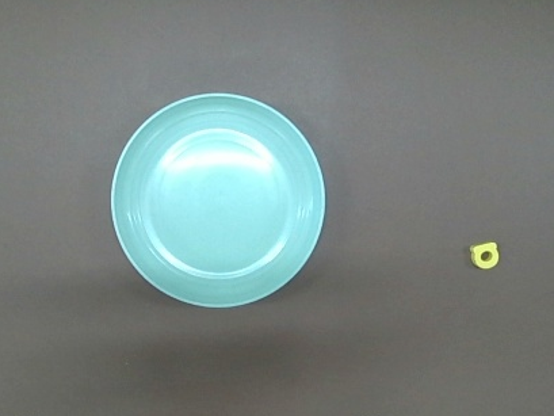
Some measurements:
Operator: Has point (71, 313) got more than 200 millimetres of space between it and the camera? Answer yes or no.
Robot: Yes.
Operator: Checking: how far is point (359, 373) from my camera right now (mm)?
Robot: 529 millimetres.
Operator: Estimate depth: point (495, 153). (in mm)
Robot: 535 millimetres.
